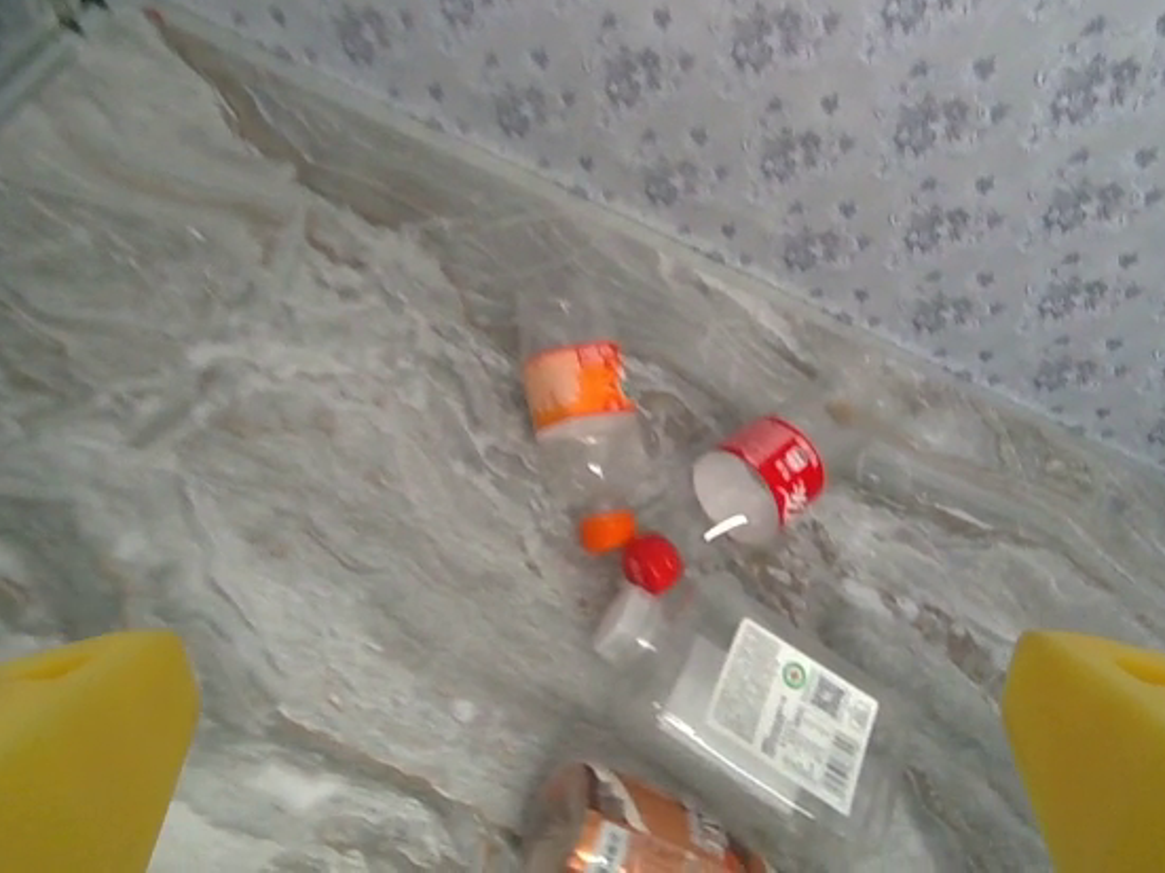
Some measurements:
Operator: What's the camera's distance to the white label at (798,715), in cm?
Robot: 41.1 cm
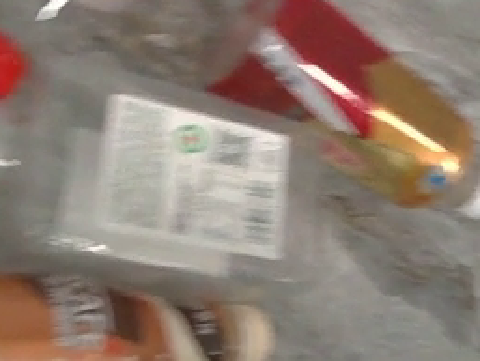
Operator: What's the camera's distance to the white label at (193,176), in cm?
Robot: 31.8 cm
